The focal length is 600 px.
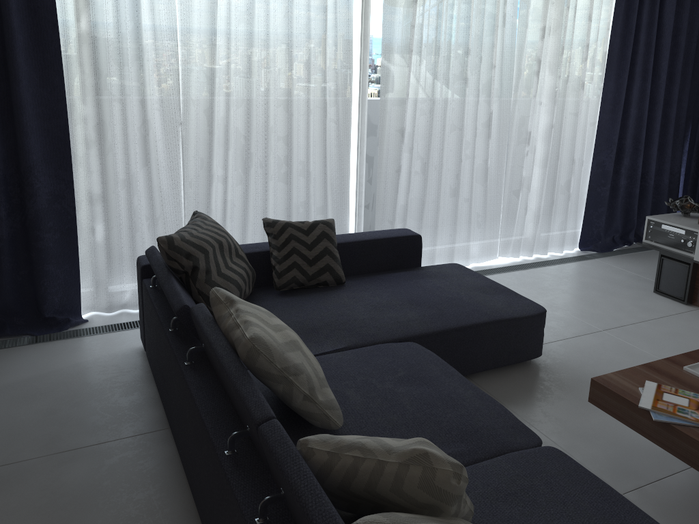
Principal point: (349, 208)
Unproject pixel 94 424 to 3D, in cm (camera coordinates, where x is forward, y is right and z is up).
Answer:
(249, -105, -90)

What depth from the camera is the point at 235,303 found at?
2.02 metres

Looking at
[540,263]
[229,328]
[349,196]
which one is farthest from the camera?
[540,263]

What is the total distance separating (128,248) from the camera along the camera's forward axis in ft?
11.6

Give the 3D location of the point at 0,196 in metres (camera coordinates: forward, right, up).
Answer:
(3.12, -1.81, 0.06)

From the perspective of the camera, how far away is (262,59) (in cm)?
366

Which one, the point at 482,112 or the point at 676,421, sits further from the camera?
the point at 482,112

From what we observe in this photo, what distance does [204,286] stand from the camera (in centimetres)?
261

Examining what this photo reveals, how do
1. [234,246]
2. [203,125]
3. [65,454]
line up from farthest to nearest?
[203,125] > [234,246] > [65,454]

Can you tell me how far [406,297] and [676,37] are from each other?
12.1 feet

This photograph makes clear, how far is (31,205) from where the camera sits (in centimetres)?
319

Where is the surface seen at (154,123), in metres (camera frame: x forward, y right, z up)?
(3.49, -1.13, 0.49)

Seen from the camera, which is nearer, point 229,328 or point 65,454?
point 229,328

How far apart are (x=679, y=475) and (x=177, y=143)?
293cm

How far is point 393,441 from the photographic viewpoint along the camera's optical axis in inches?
55.8

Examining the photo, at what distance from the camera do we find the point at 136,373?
9.55 feet

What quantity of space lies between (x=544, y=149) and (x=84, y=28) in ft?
10.9

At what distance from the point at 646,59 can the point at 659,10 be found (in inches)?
16.4

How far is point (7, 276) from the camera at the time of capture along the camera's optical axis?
127 inches

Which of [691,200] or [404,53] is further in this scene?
[691,200]

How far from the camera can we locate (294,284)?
3.11 meters

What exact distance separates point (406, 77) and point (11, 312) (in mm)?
2740

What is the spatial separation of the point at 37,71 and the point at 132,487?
212cm
